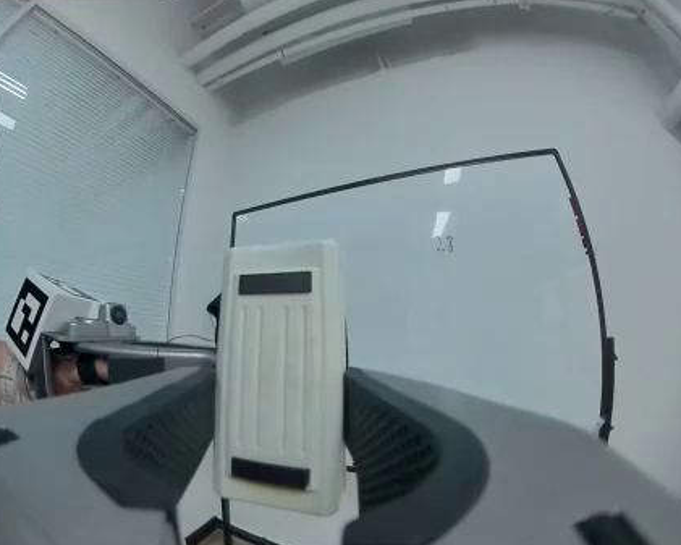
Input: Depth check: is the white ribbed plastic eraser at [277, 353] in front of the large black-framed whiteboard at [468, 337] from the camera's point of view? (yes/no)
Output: yes
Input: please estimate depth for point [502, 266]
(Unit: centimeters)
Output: I'd say 68.9 cm.
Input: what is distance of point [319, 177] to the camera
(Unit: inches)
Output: The camera is 49.2 in from point [319, 177].
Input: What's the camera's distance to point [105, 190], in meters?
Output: I'd estimate 0.677 m.
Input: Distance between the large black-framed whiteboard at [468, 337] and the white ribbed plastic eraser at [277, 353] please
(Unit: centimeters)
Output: Around 72.3 cm, point to point.
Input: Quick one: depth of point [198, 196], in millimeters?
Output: 1184 mm, roughly.
